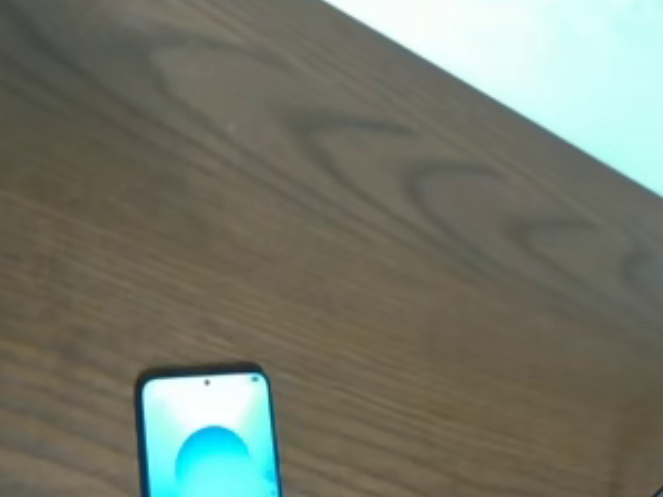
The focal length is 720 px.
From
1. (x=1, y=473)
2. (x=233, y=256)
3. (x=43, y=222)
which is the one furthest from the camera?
(x=233, y=256)

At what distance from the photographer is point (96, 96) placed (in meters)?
0.387

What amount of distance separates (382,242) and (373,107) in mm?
98

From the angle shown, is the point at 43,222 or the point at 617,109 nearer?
the point at 43,222

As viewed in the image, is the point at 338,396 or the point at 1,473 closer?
the point at 1,473

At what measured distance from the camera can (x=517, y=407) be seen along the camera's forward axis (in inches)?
20.19

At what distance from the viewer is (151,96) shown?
0.408 meters

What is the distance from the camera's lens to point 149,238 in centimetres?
38.3

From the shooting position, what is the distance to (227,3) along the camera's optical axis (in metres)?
0.459

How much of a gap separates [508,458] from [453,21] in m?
0.305

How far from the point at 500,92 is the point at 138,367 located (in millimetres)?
372

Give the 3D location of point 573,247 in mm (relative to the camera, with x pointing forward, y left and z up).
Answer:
(601, -194, 0)

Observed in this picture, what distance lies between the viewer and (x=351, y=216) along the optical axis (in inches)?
18.57

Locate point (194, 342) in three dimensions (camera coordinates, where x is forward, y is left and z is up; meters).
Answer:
(0.382, 0.074, -0.051)

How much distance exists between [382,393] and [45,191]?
0.231m

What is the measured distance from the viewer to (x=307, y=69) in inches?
19.02

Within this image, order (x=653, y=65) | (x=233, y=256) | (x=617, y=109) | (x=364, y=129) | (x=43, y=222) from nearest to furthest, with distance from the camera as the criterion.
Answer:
(x=43, y=222), (x=233, y=256), (x=364, y=129), (x=653, y=65), (x=617, y=109)

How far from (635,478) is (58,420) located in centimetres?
44.9

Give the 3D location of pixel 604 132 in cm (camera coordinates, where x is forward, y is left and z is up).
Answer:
(62.2, -22.4, 9.5)

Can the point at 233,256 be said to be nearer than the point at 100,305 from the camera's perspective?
No

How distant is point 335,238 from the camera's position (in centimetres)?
45.9

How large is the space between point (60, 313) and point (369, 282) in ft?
0.648

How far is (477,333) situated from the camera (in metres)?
0.510
